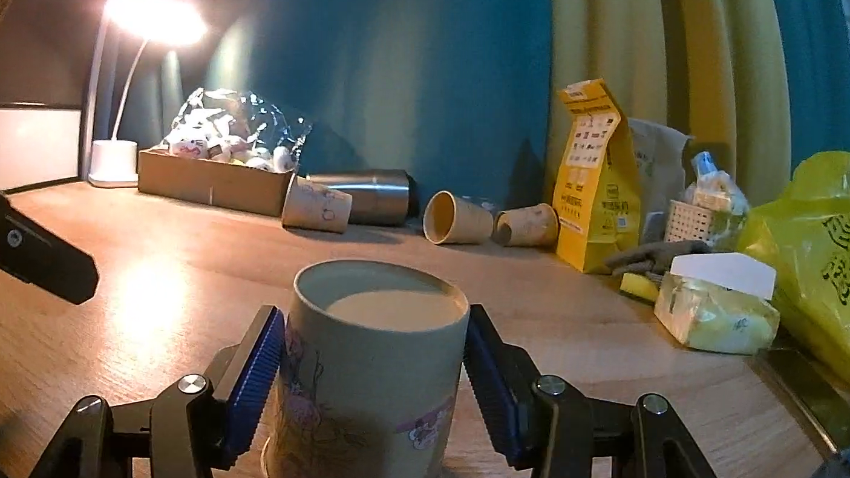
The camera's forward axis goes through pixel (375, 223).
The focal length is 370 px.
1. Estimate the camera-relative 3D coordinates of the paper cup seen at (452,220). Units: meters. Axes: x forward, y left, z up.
(0.520, -0.111, -0.007)
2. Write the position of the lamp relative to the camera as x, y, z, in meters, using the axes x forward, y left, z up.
(0.500, 0.374, 0.340)
